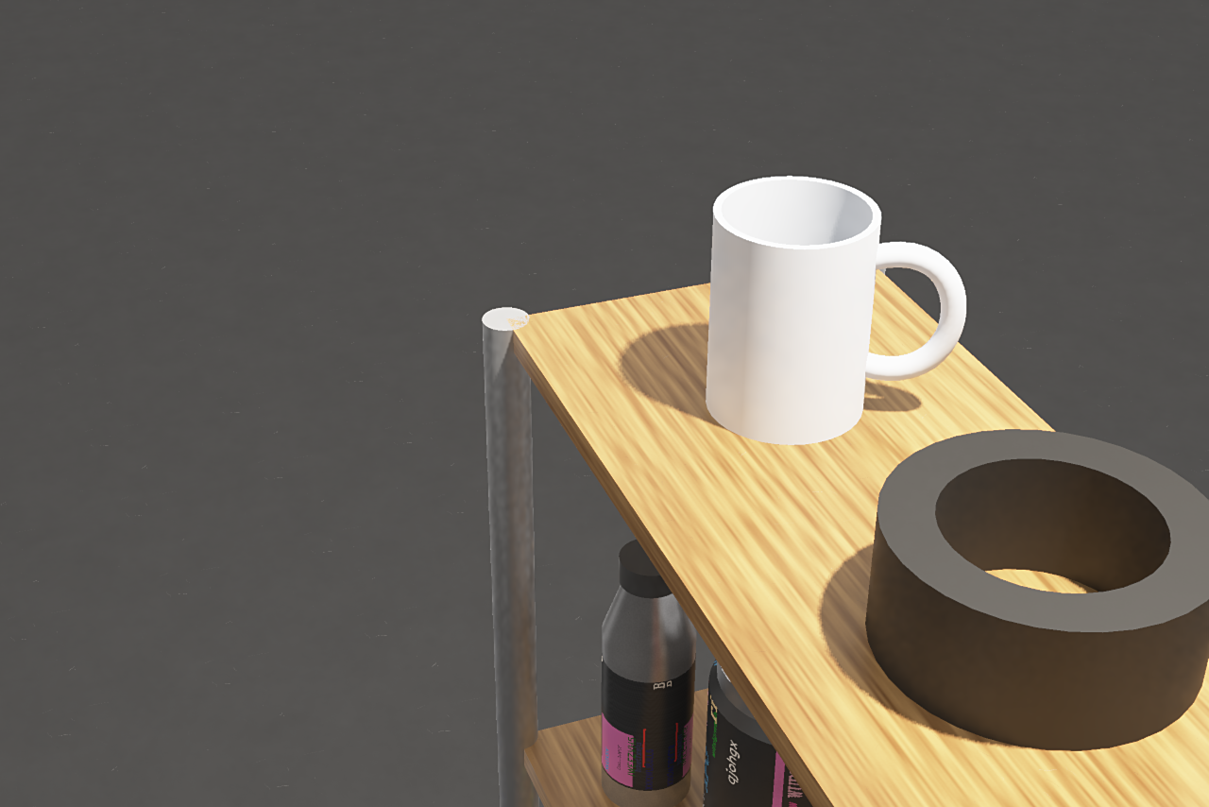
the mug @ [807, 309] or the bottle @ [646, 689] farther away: The bottle.
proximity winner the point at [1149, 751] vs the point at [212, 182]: The point at [1149, 751].
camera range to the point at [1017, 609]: 55 centimeters.
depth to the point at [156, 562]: 190 centimeters.
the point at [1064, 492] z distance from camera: 62 centimeters.
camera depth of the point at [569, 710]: 171 centimeters.
